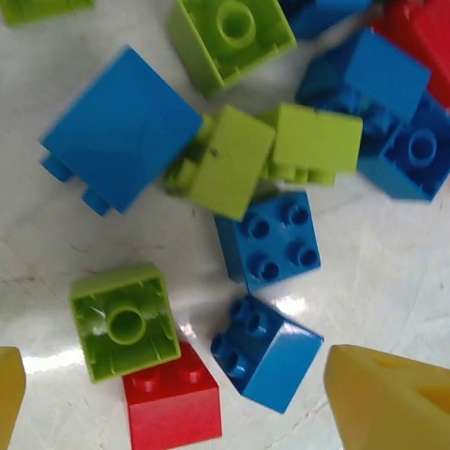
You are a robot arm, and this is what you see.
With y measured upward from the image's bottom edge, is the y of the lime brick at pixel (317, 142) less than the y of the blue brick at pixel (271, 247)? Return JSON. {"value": "no"}
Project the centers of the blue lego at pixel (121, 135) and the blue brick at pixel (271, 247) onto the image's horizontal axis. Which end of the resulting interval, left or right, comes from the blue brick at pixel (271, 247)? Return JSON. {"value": "right"}
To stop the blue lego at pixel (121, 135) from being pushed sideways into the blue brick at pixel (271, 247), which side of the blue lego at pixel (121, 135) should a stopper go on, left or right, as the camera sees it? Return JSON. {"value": "right"}
